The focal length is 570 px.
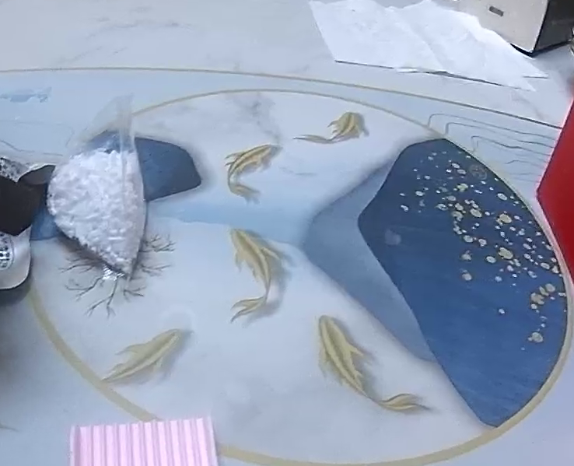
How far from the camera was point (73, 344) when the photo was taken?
0.624 feet

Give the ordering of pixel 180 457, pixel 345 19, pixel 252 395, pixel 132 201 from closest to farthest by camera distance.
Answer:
pixel 180 457, pixel 252 395, pixel 132 201, pixel 345 19

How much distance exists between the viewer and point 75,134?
297mm

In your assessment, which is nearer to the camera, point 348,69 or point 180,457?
point 180,457

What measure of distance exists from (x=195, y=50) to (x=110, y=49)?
6.1 cm

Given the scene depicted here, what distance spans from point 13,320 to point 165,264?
0.063 meters

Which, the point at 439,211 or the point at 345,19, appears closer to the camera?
the point at 439,211

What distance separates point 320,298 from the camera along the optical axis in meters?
0.222

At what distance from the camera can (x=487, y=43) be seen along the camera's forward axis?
48.9 cm

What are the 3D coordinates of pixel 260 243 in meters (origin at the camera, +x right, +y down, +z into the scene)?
(-0.011, 0.005, 0.242)

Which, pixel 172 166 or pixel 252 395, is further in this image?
pixel 172 166

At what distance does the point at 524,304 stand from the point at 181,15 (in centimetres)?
35.4

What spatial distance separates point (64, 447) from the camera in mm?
159

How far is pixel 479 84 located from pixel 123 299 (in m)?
0.327

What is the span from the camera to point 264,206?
0.262m

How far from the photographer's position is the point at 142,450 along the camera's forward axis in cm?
15.7

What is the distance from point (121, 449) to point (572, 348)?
18.3cm

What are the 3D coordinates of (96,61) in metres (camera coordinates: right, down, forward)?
(-0.125, -0.122, 0.374)

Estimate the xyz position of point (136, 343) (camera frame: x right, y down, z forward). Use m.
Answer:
(-0.052, 0.038, 0.194)

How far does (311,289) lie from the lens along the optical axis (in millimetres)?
226

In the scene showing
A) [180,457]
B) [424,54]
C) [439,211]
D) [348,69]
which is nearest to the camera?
[180,457]

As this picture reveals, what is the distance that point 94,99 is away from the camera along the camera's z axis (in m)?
0.330
